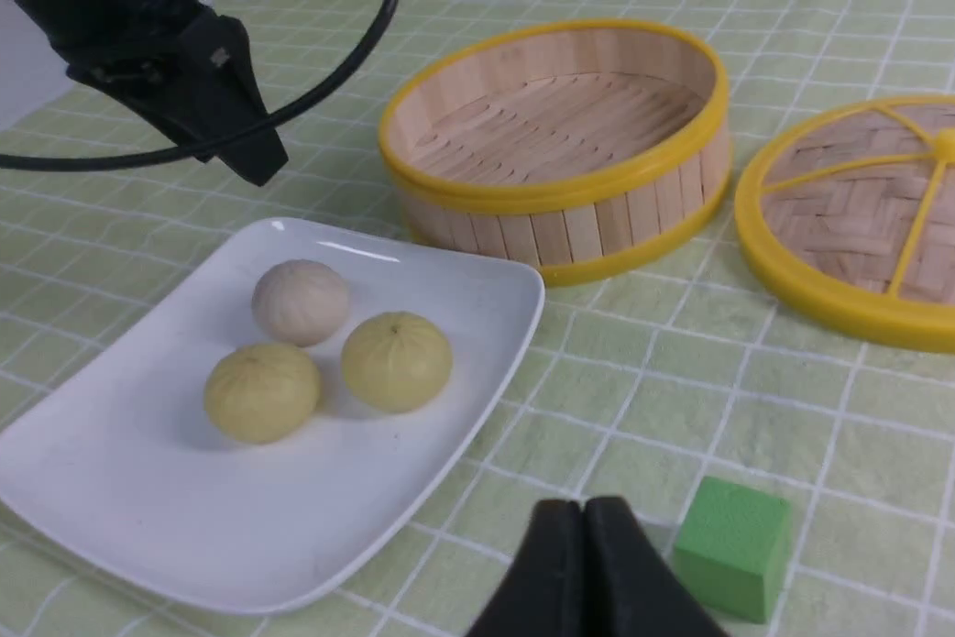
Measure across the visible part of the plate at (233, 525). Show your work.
True size: about 24.7 cm
Edges: (101, 567), (469, 254)
Size in pixels = sqrt((469 - 101)^2 + (567 - 254)^2) = 483 px
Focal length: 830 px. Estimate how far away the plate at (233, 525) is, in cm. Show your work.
Depth = focal length * true size / size in pixels = 830 * 24.7 / 483 = 42.4 cm
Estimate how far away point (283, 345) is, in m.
0.43
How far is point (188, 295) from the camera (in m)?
0.51
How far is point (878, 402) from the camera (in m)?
0.39
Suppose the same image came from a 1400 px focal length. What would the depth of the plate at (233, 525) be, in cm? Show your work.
Depth = focal length * true size / size in pixels = 1400 * 24.7 / 483 = 71.6 cm
